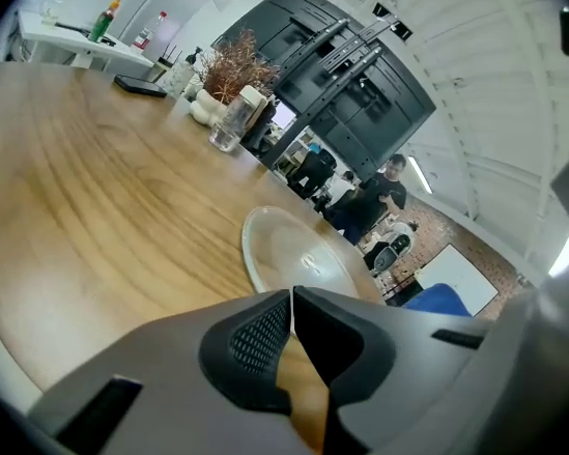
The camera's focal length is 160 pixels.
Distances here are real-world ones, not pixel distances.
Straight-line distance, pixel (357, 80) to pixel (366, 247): 3.8 m.
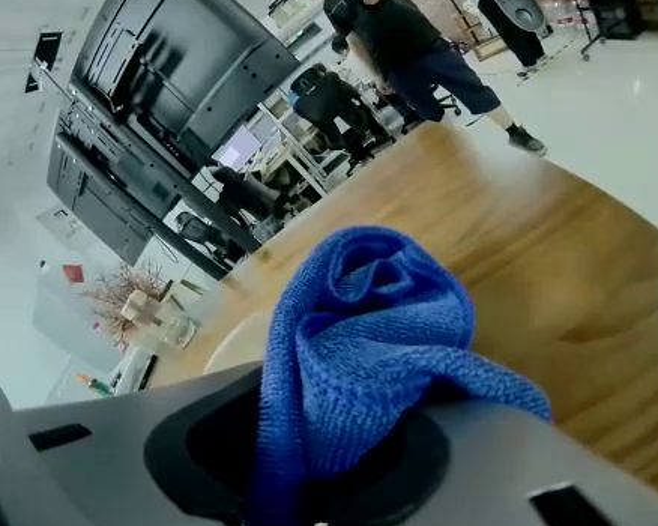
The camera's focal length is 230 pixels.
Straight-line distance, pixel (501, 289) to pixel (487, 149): 0.2 m.
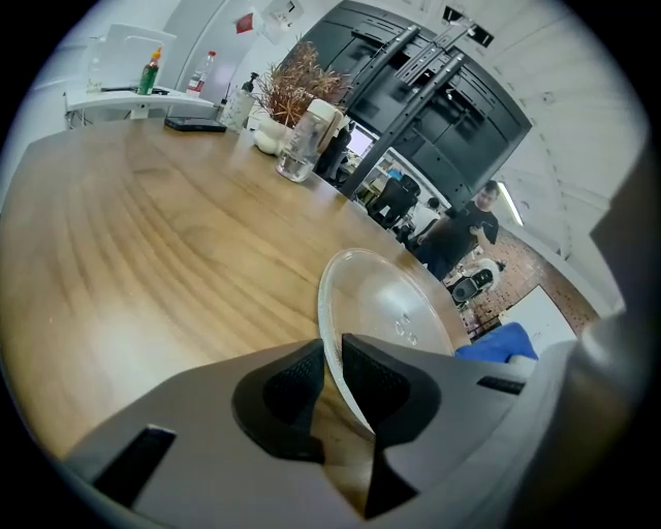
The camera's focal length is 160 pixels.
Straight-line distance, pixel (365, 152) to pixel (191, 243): 3.0 m.
